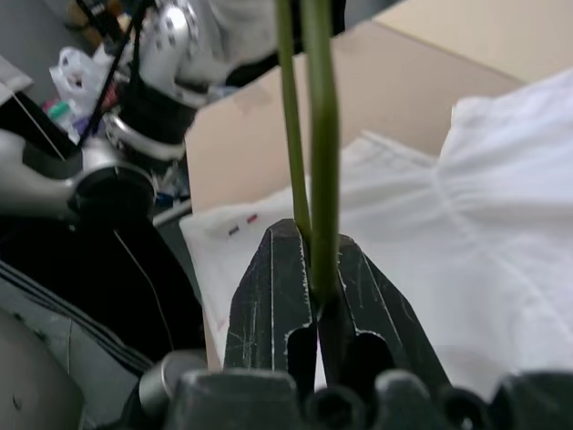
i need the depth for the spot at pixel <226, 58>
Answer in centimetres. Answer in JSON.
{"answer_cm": 26.4}
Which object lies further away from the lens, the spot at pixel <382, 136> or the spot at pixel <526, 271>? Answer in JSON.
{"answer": "spot at pixel <382, 136>"}
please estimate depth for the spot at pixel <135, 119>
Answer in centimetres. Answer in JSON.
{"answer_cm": 27.3}
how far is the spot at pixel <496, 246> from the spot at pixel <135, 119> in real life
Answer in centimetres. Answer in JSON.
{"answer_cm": 28.0}
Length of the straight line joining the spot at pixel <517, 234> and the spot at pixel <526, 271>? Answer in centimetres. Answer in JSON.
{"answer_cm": 3.2}
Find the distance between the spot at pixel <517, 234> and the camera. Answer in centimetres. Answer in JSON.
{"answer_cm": 25.0}
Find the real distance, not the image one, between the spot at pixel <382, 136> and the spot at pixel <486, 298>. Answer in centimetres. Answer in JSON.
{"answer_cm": 22.3}
